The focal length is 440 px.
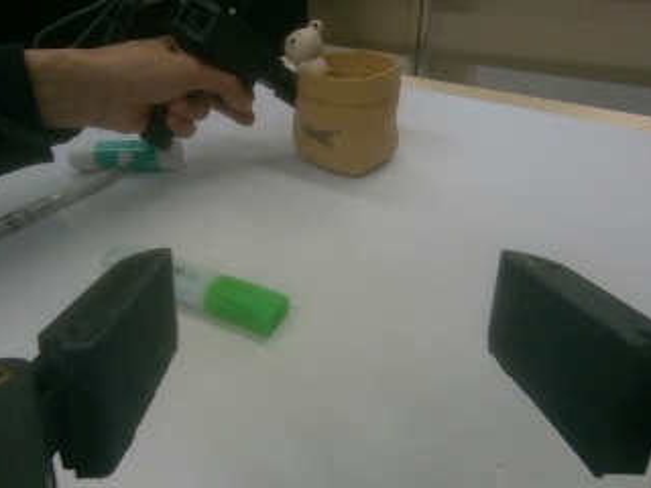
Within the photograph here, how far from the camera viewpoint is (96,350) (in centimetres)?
5.9

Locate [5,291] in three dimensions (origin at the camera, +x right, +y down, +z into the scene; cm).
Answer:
(-19.6, 2.9, 25.3)

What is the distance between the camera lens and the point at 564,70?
4.884ft

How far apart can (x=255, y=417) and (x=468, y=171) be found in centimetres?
25.2

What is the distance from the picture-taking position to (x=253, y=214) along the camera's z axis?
31.3 cm

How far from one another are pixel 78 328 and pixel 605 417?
0.272ft

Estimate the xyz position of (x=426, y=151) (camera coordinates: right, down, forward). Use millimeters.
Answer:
(84, -78, 381)

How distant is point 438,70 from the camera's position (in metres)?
1.70

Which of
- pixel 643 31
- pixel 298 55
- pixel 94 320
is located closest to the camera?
pixel 94 320

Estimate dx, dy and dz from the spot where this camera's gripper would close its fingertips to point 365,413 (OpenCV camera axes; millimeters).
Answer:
(17, 64, 77)

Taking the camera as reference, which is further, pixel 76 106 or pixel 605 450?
pixel 76 106

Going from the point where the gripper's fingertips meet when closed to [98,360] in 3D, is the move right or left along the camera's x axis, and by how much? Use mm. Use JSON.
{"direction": "left", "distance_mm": 32}

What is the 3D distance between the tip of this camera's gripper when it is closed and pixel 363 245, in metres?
0.17

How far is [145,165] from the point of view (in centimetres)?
36.1

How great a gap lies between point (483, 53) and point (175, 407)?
1.69 metres

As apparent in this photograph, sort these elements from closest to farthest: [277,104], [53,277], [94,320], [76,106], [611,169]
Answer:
[94,320], [53,277], [76,106], [611,169], [277,104]

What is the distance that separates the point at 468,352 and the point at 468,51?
162.8cm

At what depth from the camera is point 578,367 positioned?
0.258 feet

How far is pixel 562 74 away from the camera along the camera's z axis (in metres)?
1.50

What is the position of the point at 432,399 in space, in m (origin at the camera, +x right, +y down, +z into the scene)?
(0.046, 0.068, 0.195)

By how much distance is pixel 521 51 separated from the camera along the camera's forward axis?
4.990 ft

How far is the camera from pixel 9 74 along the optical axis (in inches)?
10.19

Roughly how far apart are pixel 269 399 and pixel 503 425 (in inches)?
3.86

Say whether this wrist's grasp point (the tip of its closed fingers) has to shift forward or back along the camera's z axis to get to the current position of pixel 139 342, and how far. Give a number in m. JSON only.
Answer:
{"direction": "back", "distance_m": 0.039}

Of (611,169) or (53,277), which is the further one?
(611,169)

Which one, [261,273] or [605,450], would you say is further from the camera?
[261,273]

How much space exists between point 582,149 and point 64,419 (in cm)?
41.4
